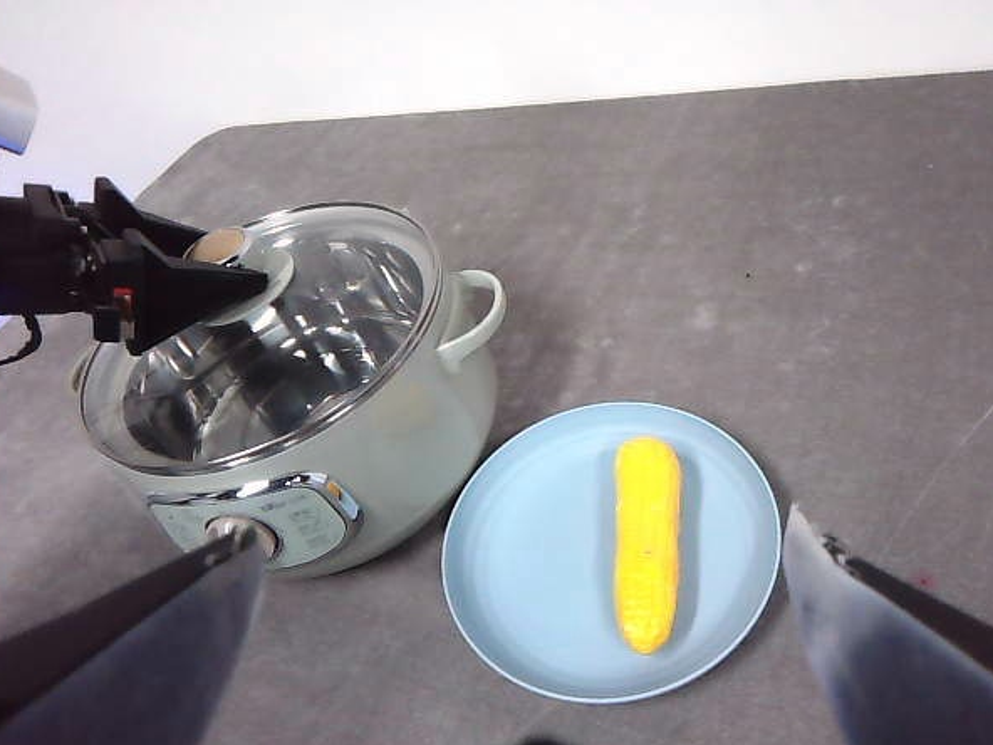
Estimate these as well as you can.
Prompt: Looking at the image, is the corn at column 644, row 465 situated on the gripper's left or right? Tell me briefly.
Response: Right for the corn.

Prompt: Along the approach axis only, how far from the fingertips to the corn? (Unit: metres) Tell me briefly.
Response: Something like 0.288 meters.

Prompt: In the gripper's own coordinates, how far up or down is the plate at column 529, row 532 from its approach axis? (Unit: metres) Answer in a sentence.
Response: The gripper should go 0.178 meters down.

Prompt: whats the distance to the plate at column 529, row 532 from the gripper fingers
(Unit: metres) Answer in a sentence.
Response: The plate is 0.347 meters away.

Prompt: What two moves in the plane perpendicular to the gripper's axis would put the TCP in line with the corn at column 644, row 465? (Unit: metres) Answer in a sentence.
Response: Move the gripper 0.069 meters right and 0.126 meters down.

